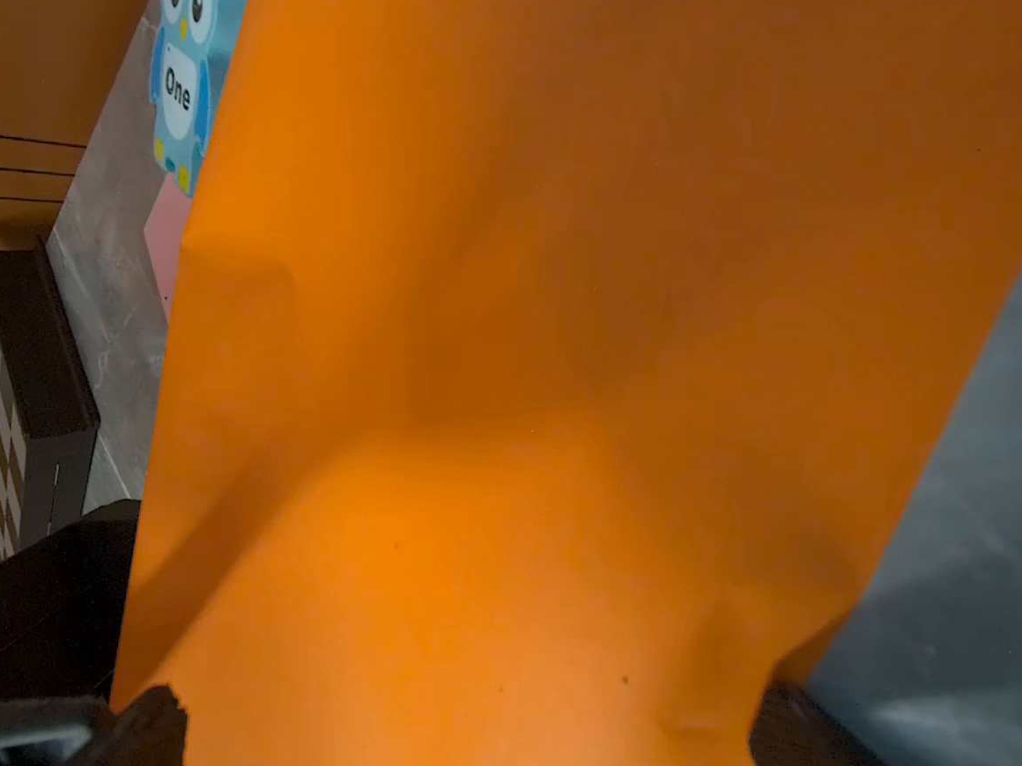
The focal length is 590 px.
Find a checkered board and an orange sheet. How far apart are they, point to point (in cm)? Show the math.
Checkered board: at (33, 405), depth ≈ 35.8 cm
Orange sheet: at (644, 137), depth ≈ 10.2 cm
Difference in the image plane ≈ 29.9 cm
Depth difference = 35.8 − 10.2 = 25.6 cm
Straight-line distance = √(difference in the image plane² + depth difference²) = √(29.9² + 25.6²) = 39.4 cm
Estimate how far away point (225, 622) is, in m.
0.154
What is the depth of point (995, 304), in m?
0.075
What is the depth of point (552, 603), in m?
0.120
